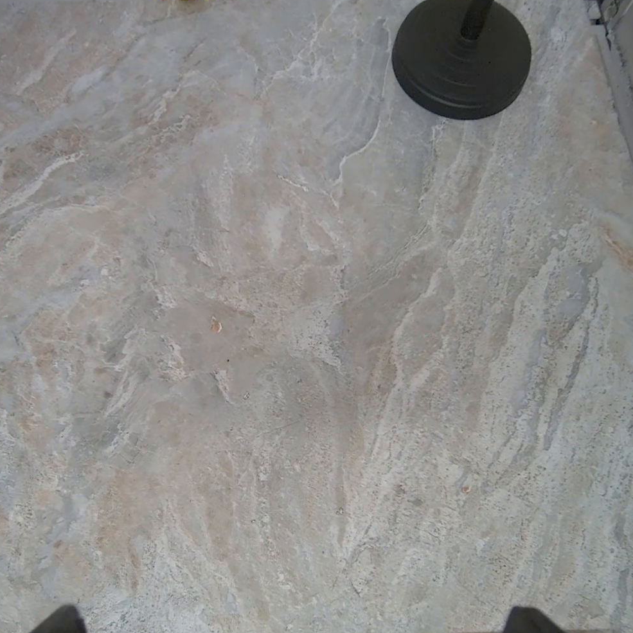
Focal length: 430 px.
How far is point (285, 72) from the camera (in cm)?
38.1
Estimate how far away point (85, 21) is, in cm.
39.3
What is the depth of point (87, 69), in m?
0.38
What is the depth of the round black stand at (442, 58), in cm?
38.2
